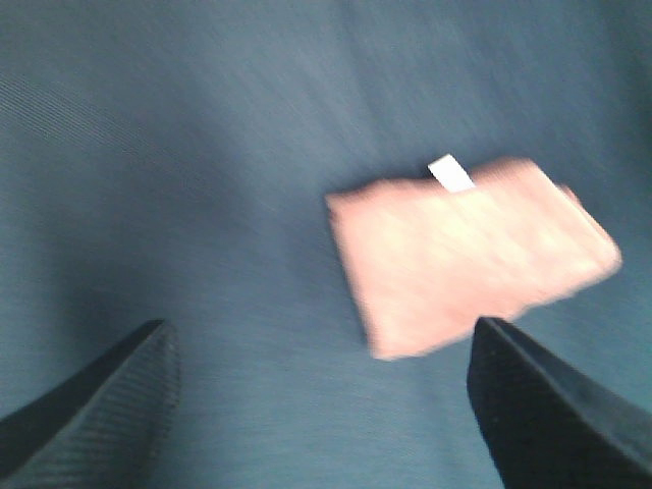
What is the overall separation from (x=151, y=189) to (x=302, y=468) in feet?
0.642

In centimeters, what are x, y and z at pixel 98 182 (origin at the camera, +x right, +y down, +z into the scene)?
(-13.2, -2.3, 29.6)

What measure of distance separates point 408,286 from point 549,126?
19.2 cm

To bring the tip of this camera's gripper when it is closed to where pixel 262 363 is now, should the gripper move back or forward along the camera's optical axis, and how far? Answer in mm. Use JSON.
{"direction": "forward", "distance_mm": 195}

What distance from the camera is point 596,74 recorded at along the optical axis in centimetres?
43.8

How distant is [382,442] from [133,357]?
0.277 metres

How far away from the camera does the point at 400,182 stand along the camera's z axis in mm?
360

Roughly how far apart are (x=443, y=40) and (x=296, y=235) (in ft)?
0.626

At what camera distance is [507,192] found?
14.73 inches

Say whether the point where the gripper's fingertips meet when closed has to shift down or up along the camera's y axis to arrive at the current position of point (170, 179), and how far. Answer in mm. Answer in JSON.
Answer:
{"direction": "up", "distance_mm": 58}

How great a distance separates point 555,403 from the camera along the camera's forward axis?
3.27 inches

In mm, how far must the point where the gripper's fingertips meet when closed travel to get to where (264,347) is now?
205

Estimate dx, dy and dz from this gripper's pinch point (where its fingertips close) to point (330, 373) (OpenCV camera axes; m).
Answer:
(0.004, 0.067, 0.207)

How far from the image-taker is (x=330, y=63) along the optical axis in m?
0.351

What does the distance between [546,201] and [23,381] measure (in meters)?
0.361

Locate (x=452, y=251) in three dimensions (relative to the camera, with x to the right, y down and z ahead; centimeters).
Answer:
(8.9, 2.0, 34.9)

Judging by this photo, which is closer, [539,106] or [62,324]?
[62,324]

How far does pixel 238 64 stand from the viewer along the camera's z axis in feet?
1.080

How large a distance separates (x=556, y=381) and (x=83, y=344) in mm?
266

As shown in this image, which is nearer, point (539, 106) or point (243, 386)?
point (243, 386)

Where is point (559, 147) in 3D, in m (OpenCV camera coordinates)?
(0.193, -0.061, 0.415)

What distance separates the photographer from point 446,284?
13.55 inches

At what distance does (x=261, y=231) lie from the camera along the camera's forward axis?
0.324 meters

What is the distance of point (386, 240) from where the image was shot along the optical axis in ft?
1.112
